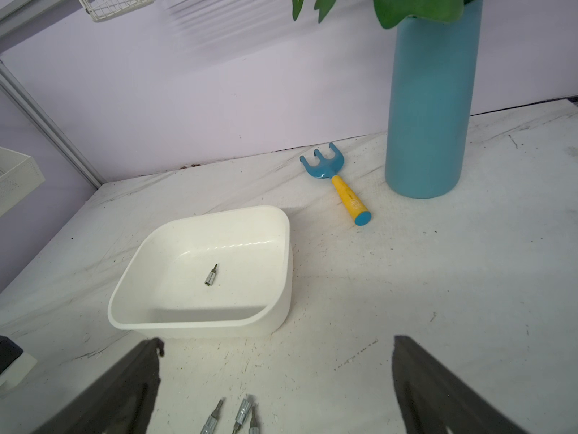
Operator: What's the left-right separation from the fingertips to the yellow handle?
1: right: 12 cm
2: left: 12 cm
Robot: 1
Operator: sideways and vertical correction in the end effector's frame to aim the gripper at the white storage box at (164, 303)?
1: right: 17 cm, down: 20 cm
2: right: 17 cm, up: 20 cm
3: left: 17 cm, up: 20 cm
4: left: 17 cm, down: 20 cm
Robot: 4
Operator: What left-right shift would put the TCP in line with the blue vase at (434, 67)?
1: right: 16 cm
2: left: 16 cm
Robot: 1
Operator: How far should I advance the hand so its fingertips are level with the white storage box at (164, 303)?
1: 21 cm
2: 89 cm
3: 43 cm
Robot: 1
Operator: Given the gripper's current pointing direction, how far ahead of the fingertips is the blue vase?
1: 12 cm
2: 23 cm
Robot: 2
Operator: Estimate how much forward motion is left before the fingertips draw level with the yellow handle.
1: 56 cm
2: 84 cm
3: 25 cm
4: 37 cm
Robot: 3
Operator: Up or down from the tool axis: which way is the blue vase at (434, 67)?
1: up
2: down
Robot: 1
